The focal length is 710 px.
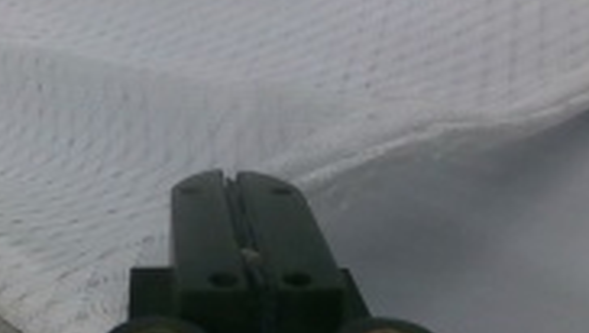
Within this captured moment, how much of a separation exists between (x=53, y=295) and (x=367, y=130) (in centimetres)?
8.4

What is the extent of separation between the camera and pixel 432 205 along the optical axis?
180 millimetres

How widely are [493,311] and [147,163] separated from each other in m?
0.089

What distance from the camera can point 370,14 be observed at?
204 millimetres

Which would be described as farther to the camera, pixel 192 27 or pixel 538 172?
pixel 192 27

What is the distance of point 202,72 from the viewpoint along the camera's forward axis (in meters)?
0.195

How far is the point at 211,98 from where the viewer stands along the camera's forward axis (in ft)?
0.614

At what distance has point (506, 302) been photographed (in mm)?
166

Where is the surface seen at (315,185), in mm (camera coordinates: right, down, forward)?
(4, 5, 168)

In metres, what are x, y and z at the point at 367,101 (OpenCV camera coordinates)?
(0.017, -0.016, 0.185)

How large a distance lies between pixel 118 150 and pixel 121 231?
27mm

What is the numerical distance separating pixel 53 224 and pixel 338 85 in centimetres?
8.2

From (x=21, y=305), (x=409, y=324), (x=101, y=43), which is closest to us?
(x=409, y=324)

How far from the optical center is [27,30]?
0.211 meters

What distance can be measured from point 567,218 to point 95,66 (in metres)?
0.128

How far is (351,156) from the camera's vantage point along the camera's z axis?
0.561 feet

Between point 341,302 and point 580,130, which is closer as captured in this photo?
point 341,302

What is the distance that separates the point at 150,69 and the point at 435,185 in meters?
0.083

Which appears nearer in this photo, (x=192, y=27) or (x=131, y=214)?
(x=131, y=214)

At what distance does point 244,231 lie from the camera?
3.68 inches

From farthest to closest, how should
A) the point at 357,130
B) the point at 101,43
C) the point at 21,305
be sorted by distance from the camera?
1. the point at 101,43
2. the point at 357,130
3. the point at 21,305

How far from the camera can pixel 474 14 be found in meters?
0.199

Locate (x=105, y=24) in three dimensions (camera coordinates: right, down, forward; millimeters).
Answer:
(-58, -44, 211)
